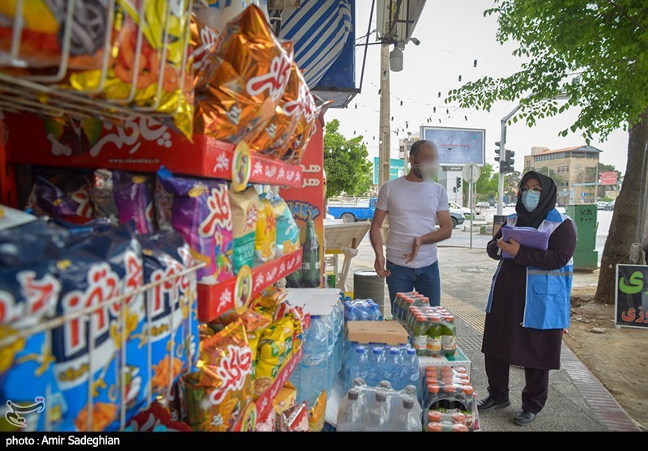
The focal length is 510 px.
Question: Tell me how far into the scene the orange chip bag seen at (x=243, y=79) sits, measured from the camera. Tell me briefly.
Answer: Depth: 93.8 centimeters.

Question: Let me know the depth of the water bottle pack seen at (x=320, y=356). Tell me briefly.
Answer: Roughly 160.0 centimeters.

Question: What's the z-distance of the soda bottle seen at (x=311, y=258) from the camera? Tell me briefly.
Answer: I'd estimate 221.8 centimeters.

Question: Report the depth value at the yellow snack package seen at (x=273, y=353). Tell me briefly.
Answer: Roughly 119.3 centimeters from the viewpoint.

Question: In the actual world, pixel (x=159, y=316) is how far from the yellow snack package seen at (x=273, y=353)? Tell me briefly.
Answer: approx 47.0 centimeters

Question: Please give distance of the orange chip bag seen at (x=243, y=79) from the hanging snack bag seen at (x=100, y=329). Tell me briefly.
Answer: They're about 50.2 centimeters apart.

